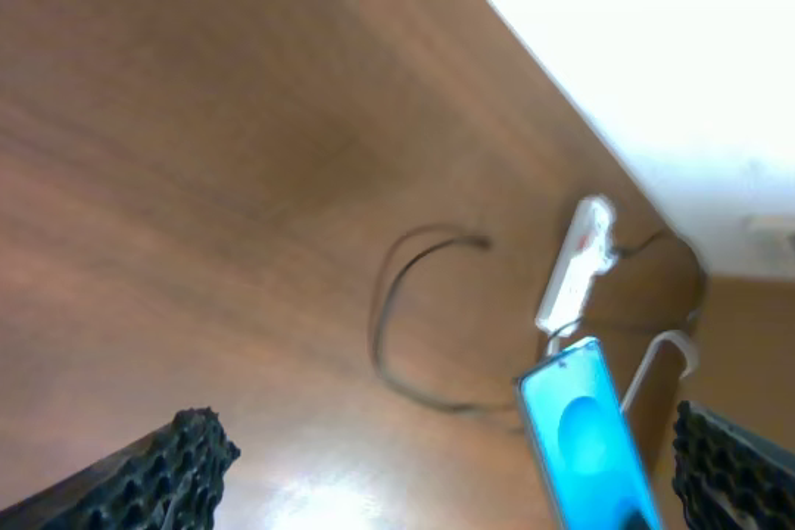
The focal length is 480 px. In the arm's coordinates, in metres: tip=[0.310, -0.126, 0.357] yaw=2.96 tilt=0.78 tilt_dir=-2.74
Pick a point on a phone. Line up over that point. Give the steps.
Phone: at (576, 426)
Spot straight below the gripper: (159, 285)
Error right in the image ≈ 0.158 m
Error up in the image ≈ -0.063 m
Image right, in the arm's axes = (cos(yaw), sin(yaw)) = (cos(2.96), sin(2.96)) = (-0.984, 0.181)
Image up, in the arm's axes = (-sin(yaw), cos(yaw)) = (-0.181, -0.984)
Move = error right × image right + error up × image up = 0.158 × (-0.984, 0.181) + (-0.063) × (-0.181, -0.984) = (-0.144, 0.091) m
New position = tip + move = (0.310, -0.126) + (-0.144, 0.091) = (0.166, -0.035) m
Length of the move = √((-0.144)² + 0.091²) = 0.170 m
Lined up before the move (within 0.02 m)? 0.170 ≥ 0.02, so no
